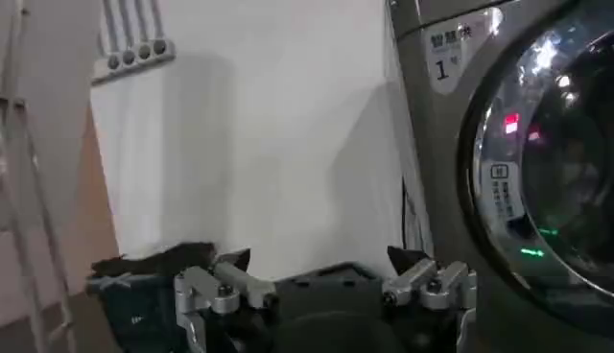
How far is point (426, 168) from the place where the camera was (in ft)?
2.016

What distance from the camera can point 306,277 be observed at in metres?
1.495

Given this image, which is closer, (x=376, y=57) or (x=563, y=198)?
(x=563, y=198)

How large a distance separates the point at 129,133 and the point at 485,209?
5.530 ft

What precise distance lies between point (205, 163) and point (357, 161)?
29.20 inches

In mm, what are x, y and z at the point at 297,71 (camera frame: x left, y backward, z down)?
(46, -1457, -502)

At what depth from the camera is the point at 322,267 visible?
148.1 cm

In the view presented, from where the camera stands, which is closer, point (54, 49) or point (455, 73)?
point (455, 73)

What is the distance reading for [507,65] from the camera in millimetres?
528

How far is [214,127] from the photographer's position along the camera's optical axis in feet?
5.086

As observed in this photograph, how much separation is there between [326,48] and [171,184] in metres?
1.013

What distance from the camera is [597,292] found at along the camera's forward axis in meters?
0.477

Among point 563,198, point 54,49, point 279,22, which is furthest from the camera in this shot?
point 279,22

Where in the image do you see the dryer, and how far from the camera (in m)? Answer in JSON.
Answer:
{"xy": [422, 125], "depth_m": 0.606}

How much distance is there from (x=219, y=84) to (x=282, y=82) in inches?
12.55

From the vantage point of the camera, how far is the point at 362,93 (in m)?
1.404

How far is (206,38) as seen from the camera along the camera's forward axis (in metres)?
1.535

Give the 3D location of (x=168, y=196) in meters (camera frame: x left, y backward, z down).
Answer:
(0.714, -1.617, 0.080)
